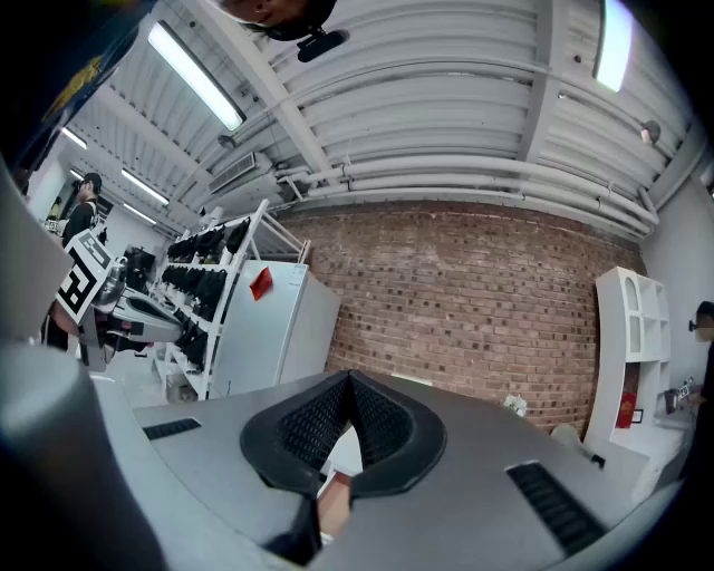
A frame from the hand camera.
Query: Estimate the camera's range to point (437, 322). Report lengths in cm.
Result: Approximately 105.2 cm
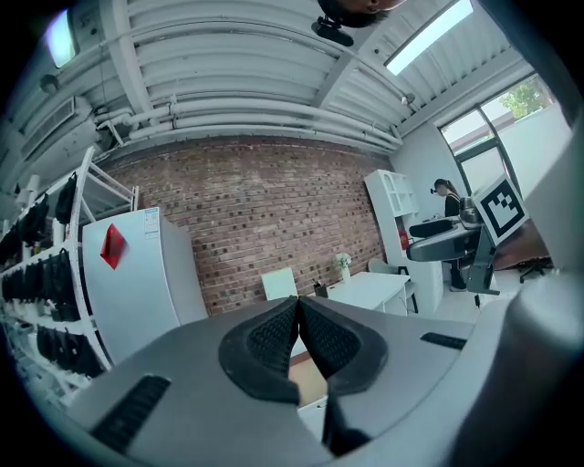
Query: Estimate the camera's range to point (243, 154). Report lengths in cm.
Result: Approximately 120.7 cm
